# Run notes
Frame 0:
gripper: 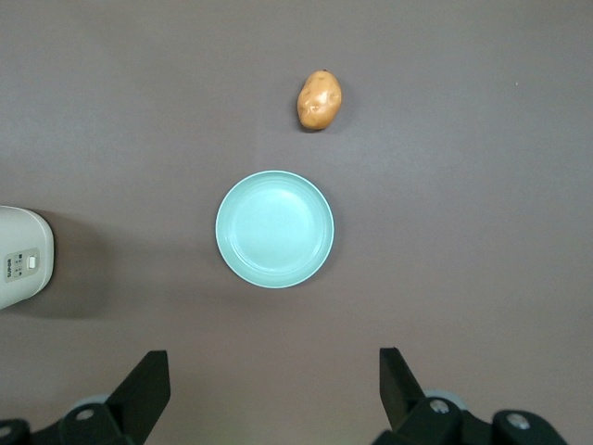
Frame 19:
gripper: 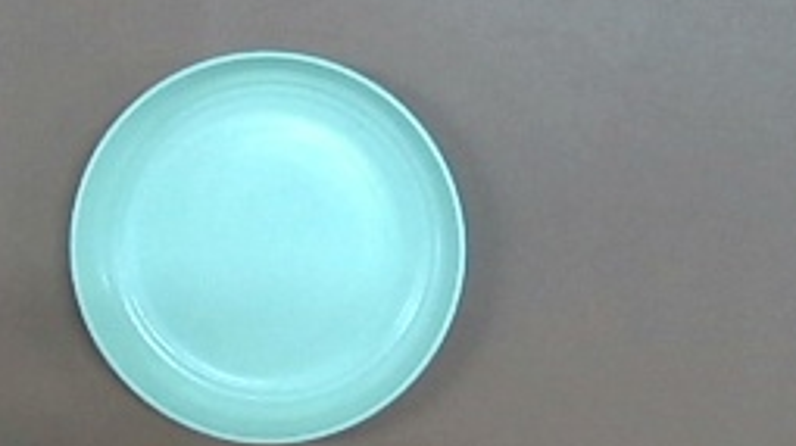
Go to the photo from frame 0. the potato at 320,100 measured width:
6.6 centimetres
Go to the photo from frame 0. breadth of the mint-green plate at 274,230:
19.8 centimetres
